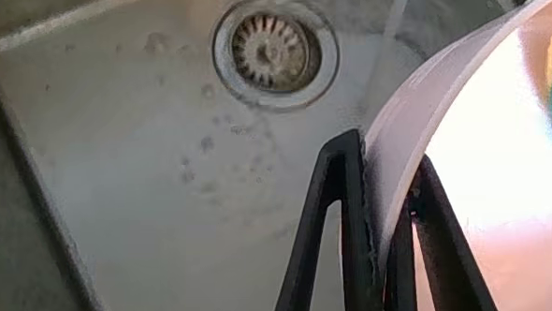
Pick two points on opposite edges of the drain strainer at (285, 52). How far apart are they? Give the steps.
True size ~ 10.9 cm
Edges: (214, 52), (337, 52)
Size in the image = 337 - 214 = 123 px
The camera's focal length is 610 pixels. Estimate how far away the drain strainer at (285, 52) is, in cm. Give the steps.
Distance from the camera = focal length * true size / size in the image = 610 * 10.9 / 123 = 54.1 cm
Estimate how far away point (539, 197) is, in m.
0.165
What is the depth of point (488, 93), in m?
0.152
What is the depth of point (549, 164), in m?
0.163
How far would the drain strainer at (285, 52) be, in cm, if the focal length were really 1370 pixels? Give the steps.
Distance from the camera = focal length * true size / size in the image = 1370 * 10.9 / 123 = 121.4 cm
